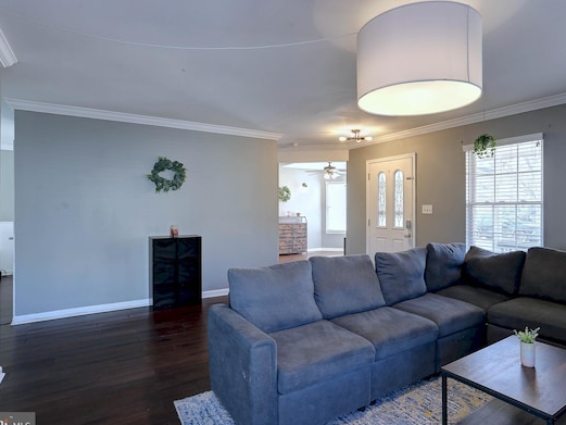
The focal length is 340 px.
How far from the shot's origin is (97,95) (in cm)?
385

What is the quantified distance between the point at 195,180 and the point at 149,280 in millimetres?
1524

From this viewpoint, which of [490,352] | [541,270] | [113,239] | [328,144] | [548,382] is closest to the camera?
[548,382]

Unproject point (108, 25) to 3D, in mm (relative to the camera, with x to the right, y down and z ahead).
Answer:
(-1168, -1259, 2352)

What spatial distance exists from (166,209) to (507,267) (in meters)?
4.26

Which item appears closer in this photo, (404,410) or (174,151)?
(404,410)

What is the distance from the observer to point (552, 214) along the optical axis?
3.67 m

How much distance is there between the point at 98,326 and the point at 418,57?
4.19m

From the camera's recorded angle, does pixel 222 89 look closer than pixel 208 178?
Yes

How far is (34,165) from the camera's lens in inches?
167

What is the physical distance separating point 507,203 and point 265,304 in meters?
3.48

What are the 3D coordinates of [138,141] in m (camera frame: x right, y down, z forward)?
(-1.95, -0.97, 4.77)

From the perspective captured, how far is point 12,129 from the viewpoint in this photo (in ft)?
18.4

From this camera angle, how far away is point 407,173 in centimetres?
542

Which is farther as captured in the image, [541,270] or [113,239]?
[113,239]

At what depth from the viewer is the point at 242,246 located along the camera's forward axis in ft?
18.1

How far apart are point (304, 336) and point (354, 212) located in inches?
178

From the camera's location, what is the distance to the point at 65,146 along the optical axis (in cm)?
438

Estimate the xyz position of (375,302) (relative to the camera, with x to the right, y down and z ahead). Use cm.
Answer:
(80, 77, 289)

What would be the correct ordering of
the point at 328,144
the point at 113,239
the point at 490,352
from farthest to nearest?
1. the point at 328,144
2. the point at 113,239
3. the point at 490,352

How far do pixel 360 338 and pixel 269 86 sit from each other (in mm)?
2490

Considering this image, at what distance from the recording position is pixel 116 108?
4.36 meters

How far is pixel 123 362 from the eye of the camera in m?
3.12
